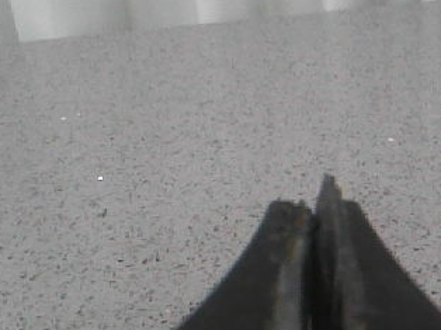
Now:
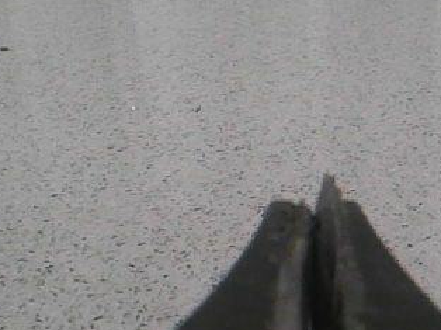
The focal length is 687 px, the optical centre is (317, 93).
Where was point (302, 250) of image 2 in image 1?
on the gripper
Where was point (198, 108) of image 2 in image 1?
[103, 207]
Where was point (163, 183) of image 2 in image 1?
[77, 310]
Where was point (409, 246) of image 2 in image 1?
out of view
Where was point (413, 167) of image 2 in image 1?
hidden
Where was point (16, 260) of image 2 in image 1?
out of view
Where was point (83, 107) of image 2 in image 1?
out of view
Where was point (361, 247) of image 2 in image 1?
on the gripper
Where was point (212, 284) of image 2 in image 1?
out of view
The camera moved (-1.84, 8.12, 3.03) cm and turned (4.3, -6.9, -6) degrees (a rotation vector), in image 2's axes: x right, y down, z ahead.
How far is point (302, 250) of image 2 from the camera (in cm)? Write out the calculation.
In image 1: it moves with the camera, so can't triangulate
Estimated depth: about 10.1 cm
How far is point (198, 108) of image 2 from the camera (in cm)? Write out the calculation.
In image 1: (103, 207)
Lens distortion: small
Without the rotation = (103, 207) rotated by (-4.3, 6.9, 6) degrees = (175, 238)
Disparity in y = 238 - 108 = 130 px
Pixels from centre = 238 - 93 = 145 px
Depth = (focal length * move down - pixels from centre * move ahead) / disparity = (687 * 8.12 - 145 * 3.03) / 130 = (5578.44 - 439.35) / 130 = 5139.09 / 130 = 39.5 cm
